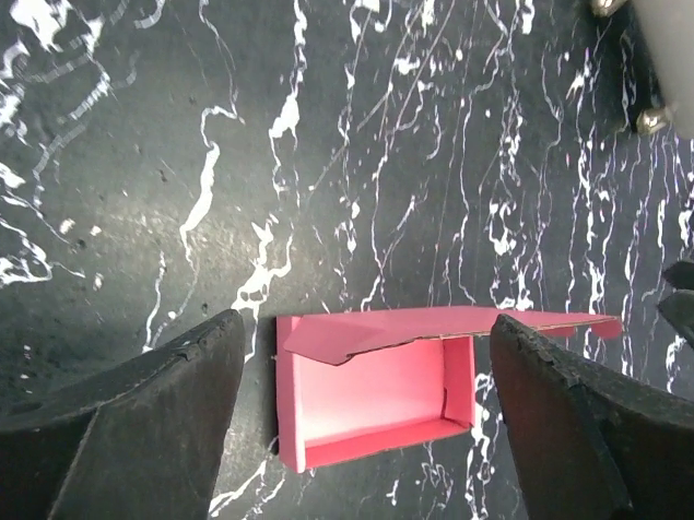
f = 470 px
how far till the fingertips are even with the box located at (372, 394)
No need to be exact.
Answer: 4 cm
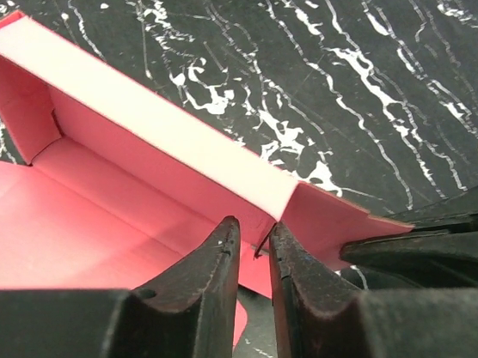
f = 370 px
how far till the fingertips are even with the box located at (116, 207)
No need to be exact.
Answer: 3 cm
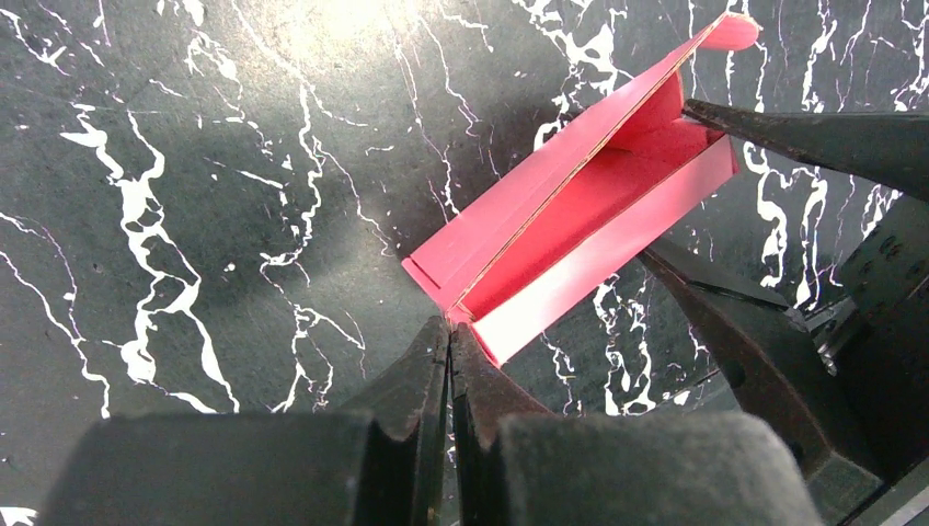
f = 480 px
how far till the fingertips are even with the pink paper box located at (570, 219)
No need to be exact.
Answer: 5 cm
